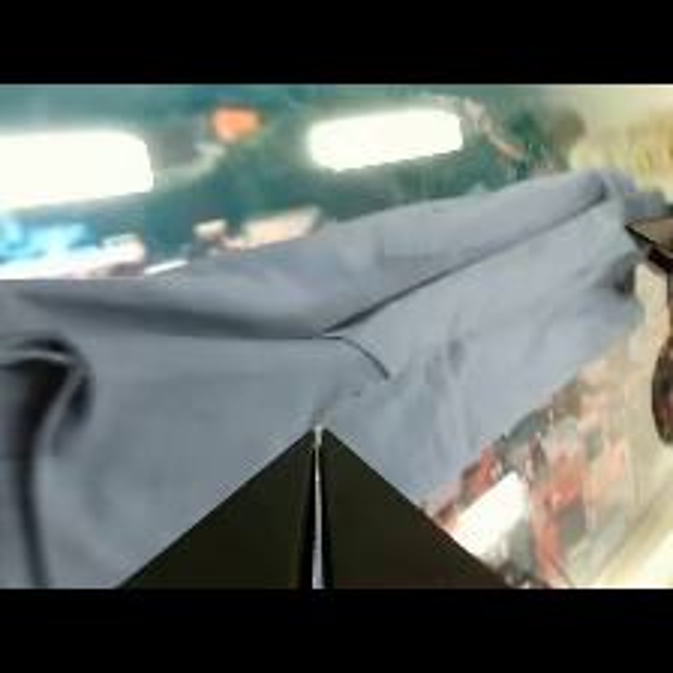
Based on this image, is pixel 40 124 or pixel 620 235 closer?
pixel 40 124

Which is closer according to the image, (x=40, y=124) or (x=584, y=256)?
(x=40, y=124)

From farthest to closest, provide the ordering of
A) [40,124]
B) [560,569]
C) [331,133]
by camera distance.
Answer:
1. [560,569]
2. [331,133]
3. [40,124]

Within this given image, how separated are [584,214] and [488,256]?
0.570ft

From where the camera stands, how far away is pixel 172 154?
358 millimetres

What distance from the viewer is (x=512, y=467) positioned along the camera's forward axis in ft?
1.96

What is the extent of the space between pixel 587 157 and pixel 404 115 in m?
0.29

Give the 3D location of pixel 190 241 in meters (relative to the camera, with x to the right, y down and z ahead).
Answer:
(-0.062, -0.054, 0.366)

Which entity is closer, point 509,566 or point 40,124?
point 40,124

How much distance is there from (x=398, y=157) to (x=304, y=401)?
0.19 metres

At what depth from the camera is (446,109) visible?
0.53m

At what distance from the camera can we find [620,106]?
2.444 ft

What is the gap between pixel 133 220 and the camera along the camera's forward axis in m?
0.34

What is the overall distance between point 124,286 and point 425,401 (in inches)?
9.59

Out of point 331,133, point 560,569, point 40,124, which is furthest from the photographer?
point 560,569

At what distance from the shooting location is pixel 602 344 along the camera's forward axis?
710mm

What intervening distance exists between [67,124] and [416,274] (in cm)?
24.9

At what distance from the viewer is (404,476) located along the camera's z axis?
1.577ft

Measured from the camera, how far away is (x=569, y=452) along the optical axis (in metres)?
0.67

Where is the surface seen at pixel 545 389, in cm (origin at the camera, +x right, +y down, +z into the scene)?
(20.2, 3.6, 63.0)

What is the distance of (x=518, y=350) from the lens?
59.0 cm

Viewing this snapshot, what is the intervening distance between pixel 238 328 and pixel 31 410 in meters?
0.12

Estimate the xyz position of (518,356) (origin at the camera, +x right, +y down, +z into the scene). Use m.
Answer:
(0.167, 0.006, 0.591)
